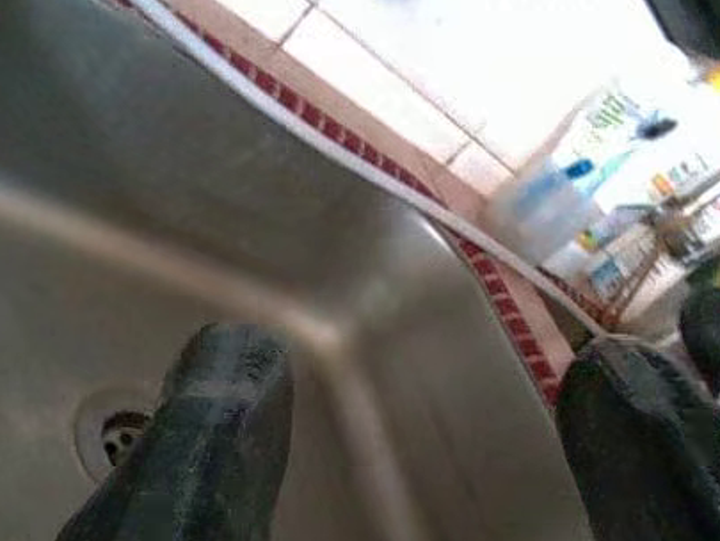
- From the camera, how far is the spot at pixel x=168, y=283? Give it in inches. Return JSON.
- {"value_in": 19.5}
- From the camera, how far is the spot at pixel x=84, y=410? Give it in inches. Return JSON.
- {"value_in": 15.3}
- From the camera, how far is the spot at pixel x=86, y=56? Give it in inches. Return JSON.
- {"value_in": 15.2}
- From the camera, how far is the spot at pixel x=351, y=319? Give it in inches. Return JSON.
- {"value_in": 22.4}
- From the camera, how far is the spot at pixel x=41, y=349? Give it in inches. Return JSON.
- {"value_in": 15.5}
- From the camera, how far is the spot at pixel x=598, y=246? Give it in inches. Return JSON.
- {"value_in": 26.4}
